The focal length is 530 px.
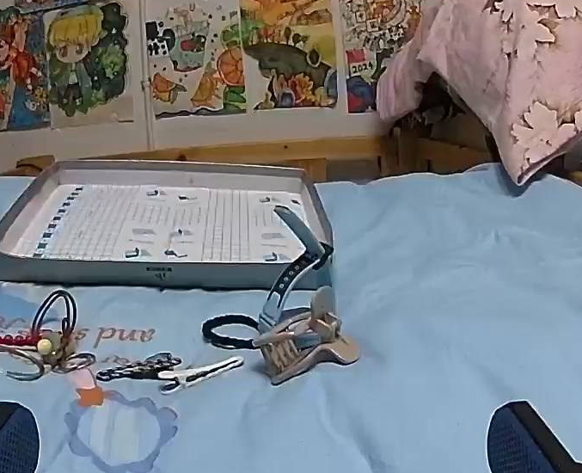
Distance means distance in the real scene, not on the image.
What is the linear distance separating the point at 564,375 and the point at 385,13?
137.2 cm

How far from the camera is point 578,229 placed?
1.655 ft

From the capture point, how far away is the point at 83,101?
55.94 inches

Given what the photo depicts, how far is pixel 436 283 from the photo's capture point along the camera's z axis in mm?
407

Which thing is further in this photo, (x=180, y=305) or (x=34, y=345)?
(x=180, y=305)

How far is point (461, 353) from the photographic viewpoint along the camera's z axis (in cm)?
28.9

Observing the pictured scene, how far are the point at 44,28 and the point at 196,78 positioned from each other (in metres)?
0.495

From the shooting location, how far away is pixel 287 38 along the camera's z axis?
1420 mm

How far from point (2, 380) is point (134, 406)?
9.8cm

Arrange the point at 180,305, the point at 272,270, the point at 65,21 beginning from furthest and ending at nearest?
the point at 65,21 → the point at 272,270 → the point at 180,305

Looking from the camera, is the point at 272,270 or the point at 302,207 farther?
the point at 302,207

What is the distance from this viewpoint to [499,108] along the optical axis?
733mm

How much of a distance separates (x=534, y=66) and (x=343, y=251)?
0.415 metres

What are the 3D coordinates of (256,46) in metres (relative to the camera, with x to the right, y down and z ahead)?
(-0.092, -0.533, 1.419)

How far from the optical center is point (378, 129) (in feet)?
4.891

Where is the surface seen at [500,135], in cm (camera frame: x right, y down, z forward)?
(29.7, -14.4, 69.8)

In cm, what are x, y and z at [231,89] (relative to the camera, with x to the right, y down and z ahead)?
(-16.3, -41.5, 144.4)

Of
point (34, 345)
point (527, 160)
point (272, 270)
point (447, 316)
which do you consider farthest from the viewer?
point (527, 160)

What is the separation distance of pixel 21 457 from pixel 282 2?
148.3 cm

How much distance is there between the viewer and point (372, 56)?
4.740 ft

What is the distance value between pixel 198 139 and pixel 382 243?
40.08 inches

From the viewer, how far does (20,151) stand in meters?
1.444
